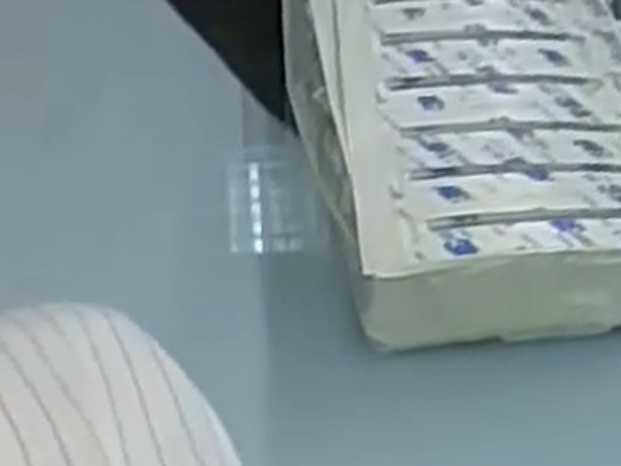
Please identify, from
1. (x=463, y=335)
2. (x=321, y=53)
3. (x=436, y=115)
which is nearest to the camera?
(x=463, y=335)

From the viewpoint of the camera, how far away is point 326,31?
423mm

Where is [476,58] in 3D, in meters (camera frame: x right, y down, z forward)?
(0.053, -0.056, 0.398)

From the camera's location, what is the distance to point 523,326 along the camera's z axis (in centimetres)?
33.6

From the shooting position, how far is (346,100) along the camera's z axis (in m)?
0.384

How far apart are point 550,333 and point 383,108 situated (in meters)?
0.087

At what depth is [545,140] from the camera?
1.172 feet

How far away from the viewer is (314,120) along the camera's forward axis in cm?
38.5

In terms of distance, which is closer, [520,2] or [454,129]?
[454,129]

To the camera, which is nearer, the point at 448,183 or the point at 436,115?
the point at 448,183

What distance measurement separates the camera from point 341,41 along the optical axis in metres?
0.411

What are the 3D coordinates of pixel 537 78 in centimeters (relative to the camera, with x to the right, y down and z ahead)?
(7.1, -4.8, 39.0)

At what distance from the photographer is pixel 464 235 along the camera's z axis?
0.311 metres

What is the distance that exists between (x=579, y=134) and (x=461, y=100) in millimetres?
38

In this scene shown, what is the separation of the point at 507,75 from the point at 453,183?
0.231 feet

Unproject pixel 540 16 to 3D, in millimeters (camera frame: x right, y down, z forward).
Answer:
(79, -74, 427)

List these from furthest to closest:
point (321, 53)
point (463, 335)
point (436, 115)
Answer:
point (321, 53), point (436, 115), point (463, 335)

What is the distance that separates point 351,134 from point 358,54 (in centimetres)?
4.3

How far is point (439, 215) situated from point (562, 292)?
4.0 cm

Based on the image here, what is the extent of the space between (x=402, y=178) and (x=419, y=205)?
1.4 centimetres

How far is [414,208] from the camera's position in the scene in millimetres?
325

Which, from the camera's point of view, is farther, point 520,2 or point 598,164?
point 520,2

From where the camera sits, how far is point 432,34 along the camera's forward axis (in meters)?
0.411
